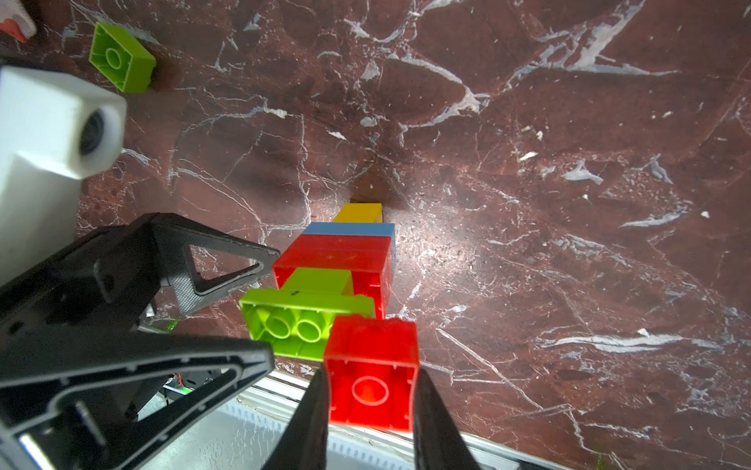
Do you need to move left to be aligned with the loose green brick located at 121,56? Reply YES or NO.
YES.
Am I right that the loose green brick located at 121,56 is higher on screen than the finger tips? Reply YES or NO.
YES.
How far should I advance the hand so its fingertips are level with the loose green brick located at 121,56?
Around 17cm.
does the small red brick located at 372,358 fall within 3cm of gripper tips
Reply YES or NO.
YES.
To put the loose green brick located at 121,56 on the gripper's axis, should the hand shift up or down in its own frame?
Up.
